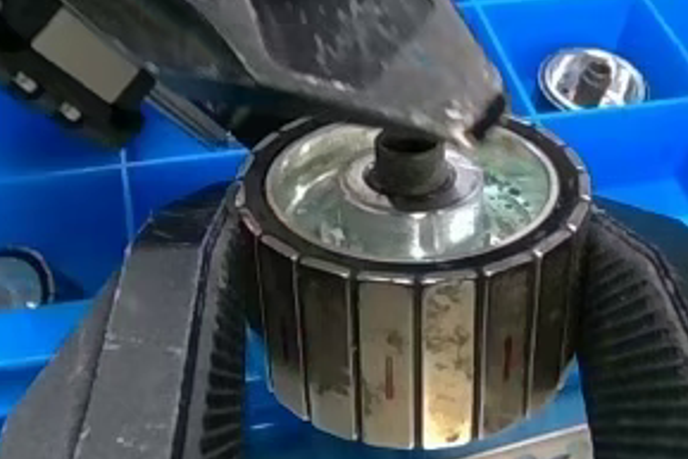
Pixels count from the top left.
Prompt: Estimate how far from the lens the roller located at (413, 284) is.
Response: 3.1 inches

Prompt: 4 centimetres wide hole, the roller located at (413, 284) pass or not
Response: yes

